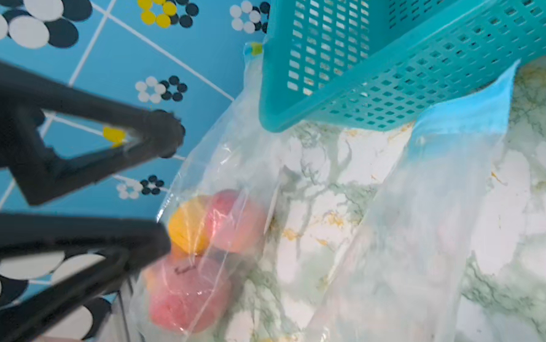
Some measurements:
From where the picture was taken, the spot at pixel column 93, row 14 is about 62.3 centimetres away.
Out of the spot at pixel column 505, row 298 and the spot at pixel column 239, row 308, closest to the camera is the spot at pixel column 505, row 298.
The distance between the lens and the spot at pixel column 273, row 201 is 47.7 centimetres.
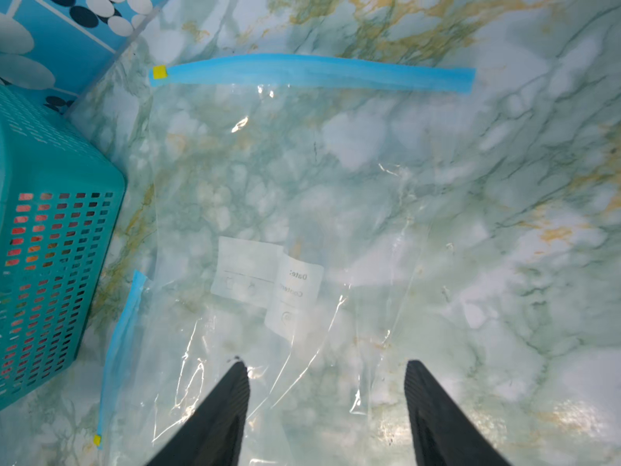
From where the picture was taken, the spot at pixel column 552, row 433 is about 13.9 centimetres away.
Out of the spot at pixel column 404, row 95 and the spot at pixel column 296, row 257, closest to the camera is the spot at pixel column 404, row 95.
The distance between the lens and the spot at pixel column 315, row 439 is 20.2 centimetres.
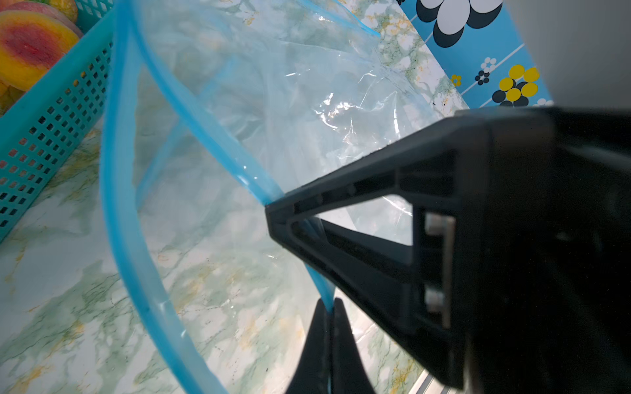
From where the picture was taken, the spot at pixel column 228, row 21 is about 37.7 centimetres away.
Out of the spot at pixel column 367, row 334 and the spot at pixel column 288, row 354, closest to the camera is the spot at pixel column 288, row 354.
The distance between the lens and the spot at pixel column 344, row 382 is 5.7 centimetres.
